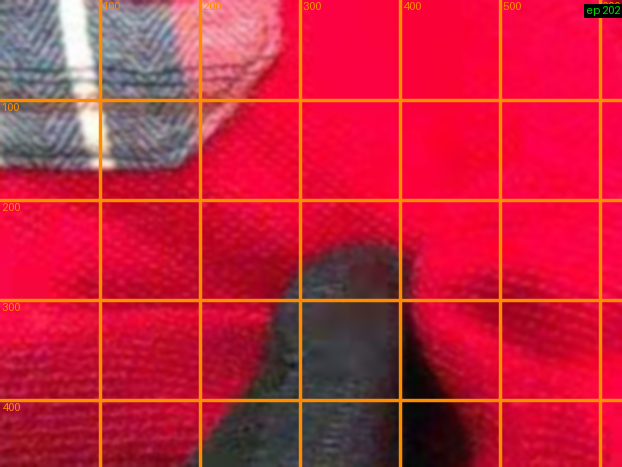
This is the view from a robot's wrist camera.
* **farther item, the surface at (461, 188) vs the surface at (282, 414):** surface at (461, 188)
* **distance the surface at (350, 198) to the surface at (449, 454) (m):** 0.031
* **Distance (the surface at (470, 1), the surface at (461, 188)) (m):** 0.022
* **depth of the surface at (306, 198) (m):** 0.103
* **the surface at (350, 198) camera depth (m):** 0.102
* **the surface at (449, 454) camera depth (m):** 0.083
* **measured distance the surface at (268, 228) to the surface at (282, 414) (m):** 0.035
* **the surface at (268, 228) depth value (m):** 0.102
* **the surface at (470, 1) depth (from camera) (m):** 0.104
